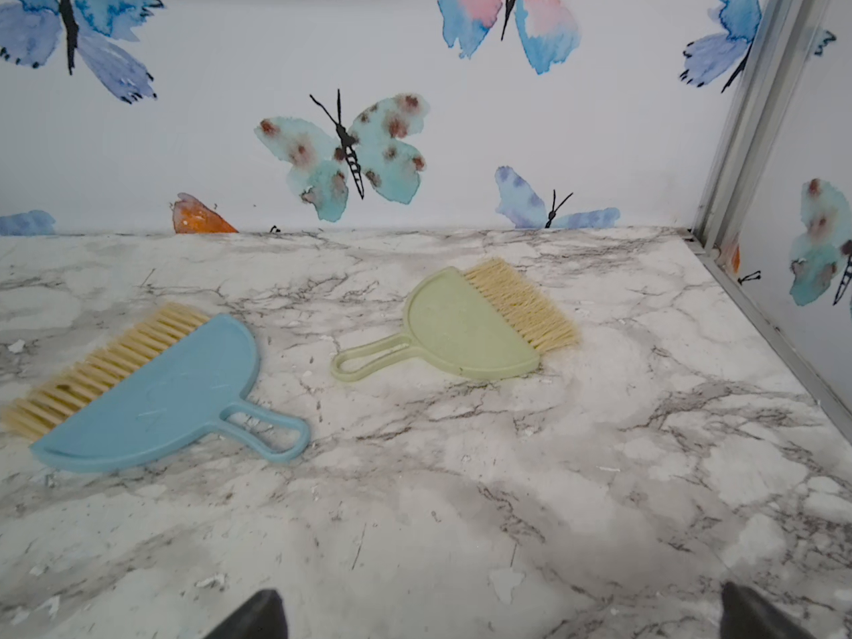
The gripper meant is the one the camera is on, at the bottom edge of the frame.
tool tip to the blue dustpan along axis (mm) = 158
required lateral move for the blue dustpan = left
